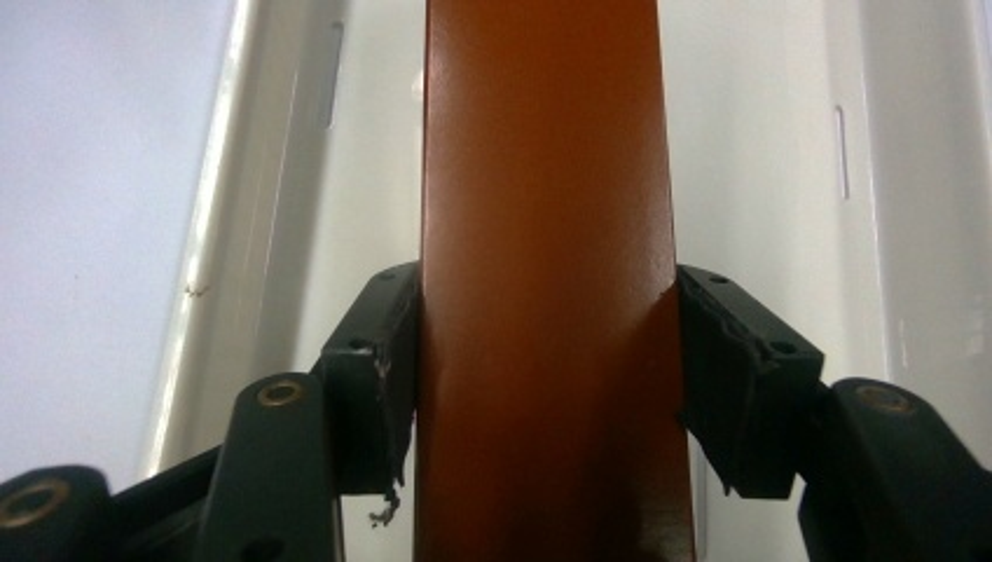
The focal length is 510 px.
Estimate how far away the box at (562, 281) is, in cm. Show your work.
Actual size ≈ 4.2 cm
Edges: (424, 281), (674, 281)
Size in pixels = 674 − 424 = 250 px
Depth = focal length × actual size / size in pixels = 510 × 4.2 / 250 = 8.6 cm
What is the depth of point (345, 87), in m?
0.152
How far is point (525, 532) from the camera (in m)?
0.078
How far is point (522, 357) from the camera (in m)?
0.081
